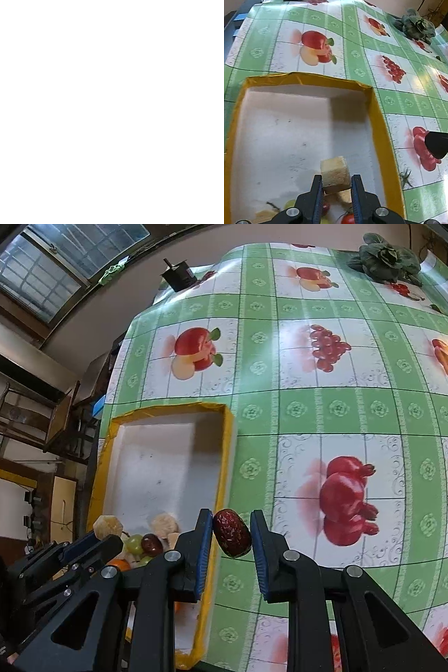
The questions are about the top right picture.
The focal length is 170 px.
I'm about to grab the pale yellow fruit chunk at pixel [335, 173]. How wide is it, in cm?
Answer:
1.9 cm
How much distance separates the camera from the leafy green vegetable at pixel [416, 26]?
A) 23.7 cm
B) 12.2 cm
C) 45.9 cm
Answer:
C
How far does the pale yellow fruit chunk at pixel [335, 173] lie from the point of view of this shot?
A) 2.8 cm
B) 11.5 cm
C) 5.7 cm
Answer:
B
